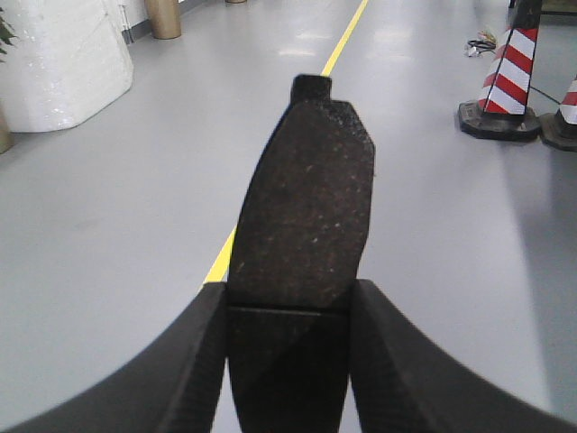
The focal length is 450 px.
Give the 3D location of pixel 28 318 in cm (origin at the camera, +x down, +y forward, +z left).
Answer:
(36.6, 140.6, 80.9)

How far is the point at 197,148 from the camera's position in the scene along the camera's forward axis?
2.271 meters

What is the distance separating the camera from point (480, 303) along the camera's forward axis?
1.423 metres

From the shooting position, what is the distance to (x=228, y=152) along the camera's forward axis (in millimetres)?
2236

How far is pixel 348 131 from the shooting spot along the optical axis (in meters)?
0.121

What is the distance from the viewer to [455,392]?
0.077m

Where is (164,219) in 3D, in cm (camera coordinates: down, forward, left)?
(7.1, 179.7, 49.3)

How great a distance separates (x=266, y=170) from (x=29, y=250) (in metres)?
1.831

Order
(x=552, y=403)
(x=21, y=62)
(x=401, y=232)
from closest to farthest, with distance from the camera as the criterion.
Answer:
(x=552, y=403) < (x=401, y=232) < (x=21, y=62)

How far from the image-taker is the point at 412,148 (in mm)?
2226

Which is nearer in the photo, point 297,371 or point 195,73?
point 297,371

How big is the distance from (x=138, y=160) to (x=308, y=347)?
2214 mm

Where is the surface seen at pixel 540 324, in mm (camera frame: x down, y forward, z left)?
(369, 1355, -765)

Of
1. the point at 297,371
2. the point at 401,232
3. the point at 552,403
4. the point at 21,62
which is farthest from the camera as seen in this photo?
the point at 21,62

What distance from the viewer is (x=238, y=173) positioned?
2.063 meters

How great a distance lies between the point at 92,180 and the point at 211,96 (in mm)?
1043

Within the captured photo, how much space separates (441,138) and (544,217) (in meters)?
0.702

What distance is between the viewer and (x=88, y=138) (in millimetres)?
2405

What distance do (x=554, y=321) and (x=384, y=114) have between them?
1.496 m

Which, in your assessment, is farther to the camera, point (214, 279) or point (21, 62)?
point (21, 62)

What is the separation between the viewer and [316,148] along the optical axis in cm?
12.0

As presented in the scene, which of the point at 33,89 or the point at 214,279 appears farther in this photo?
the point at 33,89

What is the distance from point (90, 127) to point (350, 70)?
1.731 metres
